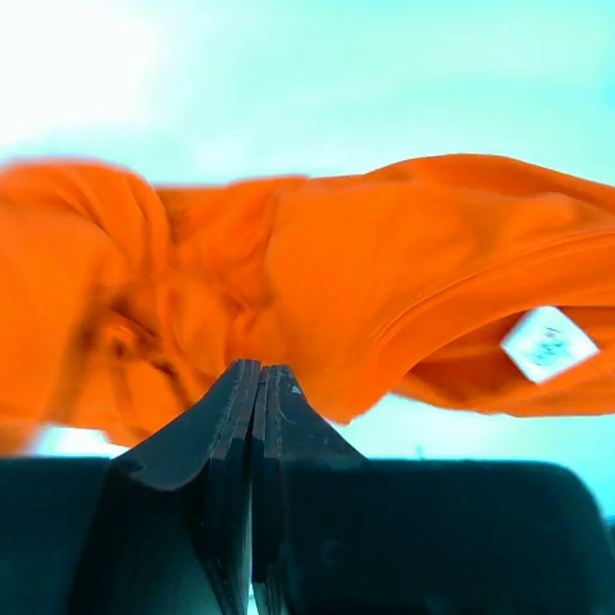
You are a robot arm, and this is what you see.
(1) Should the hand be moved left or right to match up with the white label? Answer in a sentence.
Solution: I'd say right.
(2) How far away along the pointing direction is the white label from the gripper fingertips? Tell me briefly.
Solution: 0.035m forward.
